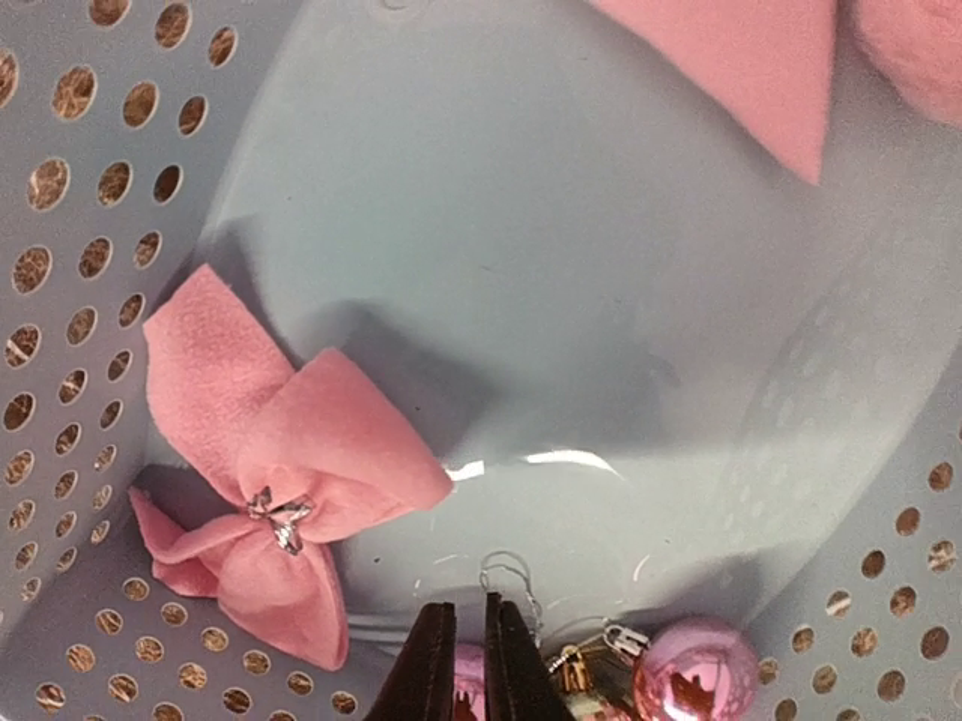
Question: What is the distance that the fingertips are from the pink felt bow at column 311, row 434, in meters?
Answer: 0.049 metres

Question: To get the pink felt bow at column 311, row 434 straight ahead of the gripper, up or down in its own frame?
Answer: up

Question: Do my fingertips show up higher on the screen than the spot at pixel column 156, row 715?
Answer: yes

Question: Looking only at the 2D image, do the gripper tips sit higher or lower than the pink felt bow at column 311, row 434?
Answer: lower

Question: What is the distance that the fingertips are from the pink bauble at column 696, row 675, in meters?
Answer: 0.073 metres

